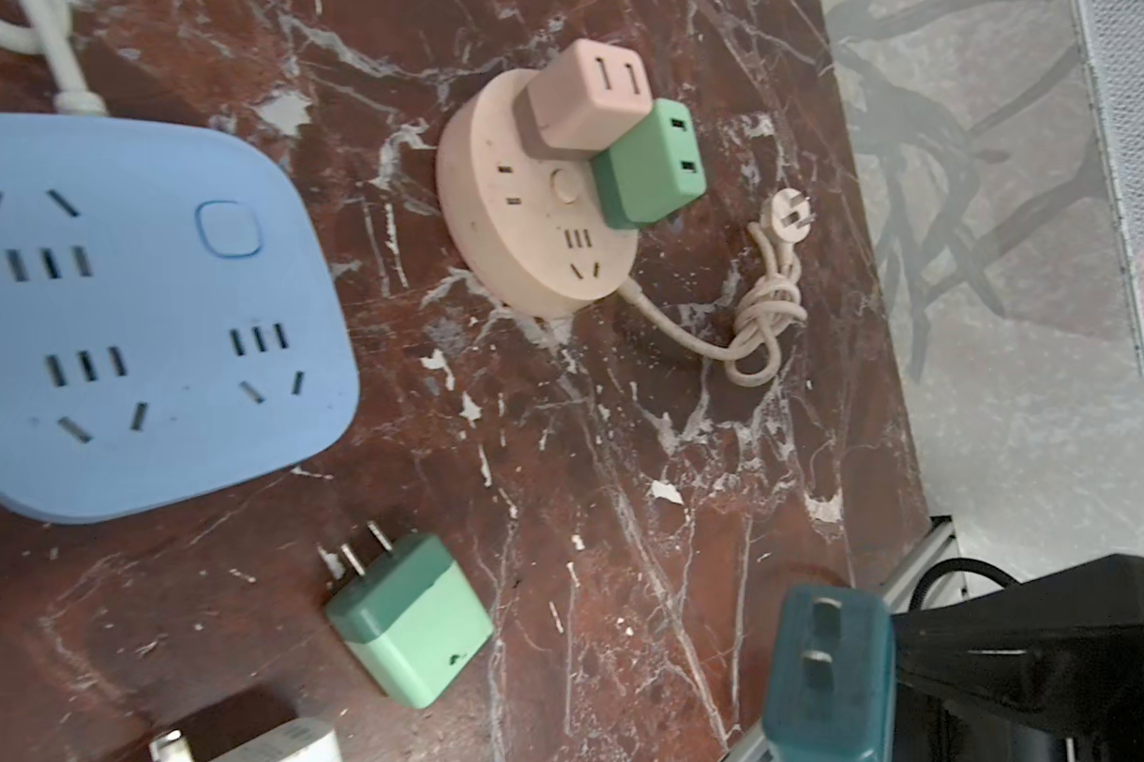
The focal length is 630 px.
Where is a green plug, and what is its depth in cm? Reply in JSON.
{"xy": [649, 171], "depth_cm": 29.0}
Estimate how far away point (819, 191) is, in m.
0.566
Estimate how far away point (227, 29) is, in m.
0.225
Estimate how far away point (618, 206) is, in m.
0.305
